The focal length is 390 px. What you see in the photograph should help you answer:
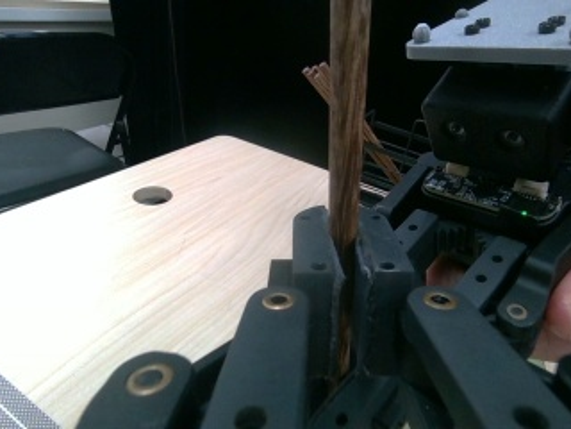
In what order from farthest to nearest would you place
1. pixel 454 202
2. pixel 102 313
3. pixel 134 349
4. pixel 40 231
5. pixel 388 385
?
pixel 40 231 > pixel 102 313 > pixel 134 349 > pixel 454 202 > pixel 388 385

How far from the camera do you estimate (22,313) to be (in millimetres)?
332

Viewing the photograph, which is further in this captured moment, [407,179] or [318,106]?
[318,106]

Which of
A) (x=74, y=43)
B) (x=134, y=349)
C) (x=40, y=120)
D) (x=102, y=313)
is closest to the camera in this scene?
(x=134, y=349)

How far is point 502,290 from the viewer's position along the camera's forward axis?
12.4cm

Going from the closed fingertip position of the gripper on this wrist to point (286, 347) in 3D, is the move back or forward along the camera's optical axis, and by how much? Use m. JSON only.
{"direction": "back", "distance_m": 0.053}

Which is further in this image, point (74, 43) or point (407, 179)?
point (74, 43)

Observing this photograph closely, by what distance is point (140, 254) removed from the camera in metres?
0.414

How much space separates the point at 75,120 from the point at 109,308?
1515 mm

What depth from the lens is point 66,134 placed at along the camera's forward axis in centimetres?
118.7

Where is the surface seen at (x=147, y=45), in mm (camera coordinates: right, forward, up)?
(-493, 1396, 603)

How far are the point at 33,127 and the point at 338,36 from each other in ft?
5.463

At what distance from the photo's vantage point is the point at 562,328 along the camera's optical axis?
0.391 feet

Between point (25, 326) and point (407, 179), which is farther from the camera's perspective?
point (25, 326)

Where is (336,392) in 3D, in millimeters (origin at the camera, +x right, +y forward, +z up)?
(13, 95, -44)

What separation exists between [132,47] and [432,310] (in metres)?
1.538

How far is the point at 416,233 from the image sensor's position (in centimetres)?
14.6

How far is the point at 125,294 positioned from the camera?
0.363m

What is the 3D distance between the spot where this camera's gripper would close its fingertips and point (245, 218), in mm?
390

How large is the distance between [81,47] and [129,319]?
2.469 feet

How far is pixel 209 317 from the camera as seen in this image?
1.157 ft

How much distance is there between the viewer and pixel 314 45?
1110 mm

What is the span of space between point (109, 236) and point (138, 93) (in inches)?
46.33

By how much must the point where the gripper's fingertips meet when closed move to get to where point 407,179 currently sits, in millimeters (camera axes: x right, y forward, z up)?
(38, 50, 22)

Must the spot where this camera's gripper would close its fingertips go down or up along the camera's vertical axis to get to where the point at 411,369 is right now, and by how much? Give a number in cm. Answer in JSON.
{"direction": "down", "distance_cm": 2.3}

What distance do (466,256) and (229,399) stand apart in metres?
0.128

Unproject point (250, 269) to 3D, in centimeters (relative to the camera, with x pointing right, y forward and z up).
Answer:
(-3.7, 41.6, -5.8)
